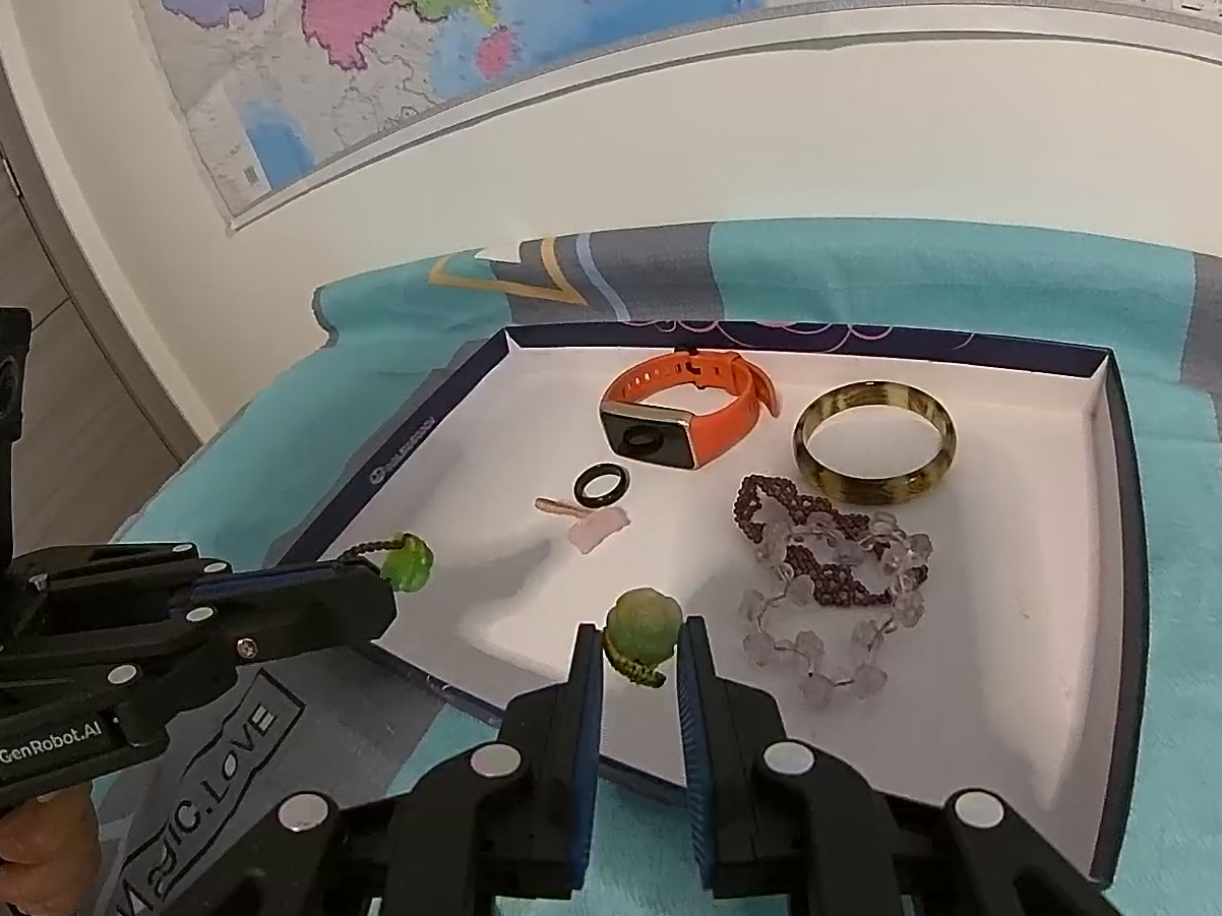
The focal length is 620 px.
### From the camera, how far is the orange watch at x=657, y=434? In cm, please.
Somewhere near 24.0 cm.

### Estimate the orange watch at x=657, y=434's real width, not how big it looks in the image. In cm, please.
It measures about 6.9 cm.

